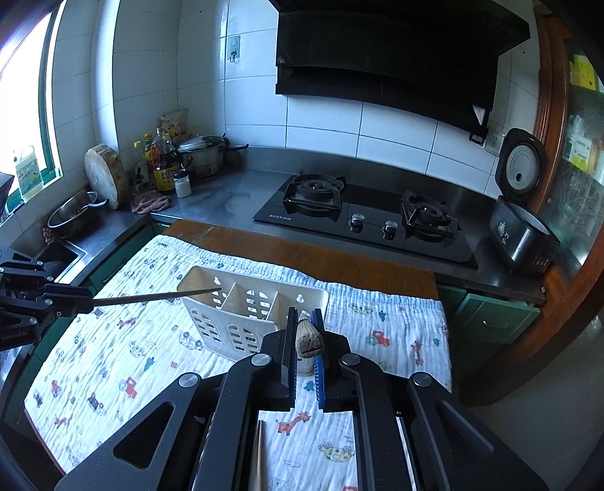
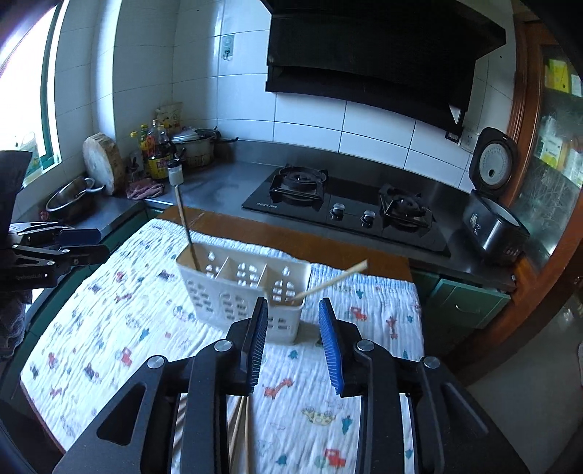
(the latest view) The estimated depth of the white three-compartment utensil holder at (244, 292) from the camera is 29 cm.
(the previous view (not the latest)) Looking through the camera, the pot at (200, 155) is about 91 cm away.
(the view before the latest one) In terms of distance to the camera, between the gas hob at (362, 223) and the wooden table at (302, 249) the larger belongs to the gas hob.
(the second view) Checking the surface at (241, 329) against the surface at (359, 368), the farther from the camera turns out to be the surface at (241, 329).
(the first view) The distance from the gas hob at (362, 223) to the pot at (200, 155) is 76 cm.
